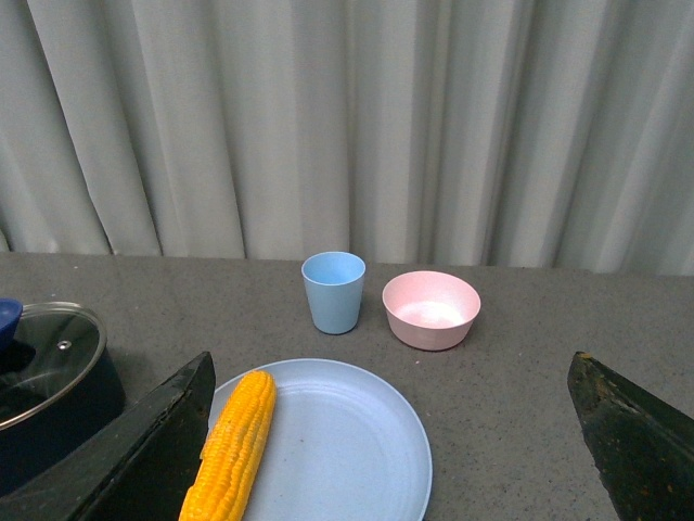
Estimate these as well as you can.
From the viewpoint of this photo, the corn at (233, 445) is 14 inches away.
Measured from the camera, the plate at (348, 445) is 16 inches away.
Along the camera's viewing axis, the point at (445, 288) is 23 inches out.
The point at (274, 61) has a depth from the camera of 21 inches.
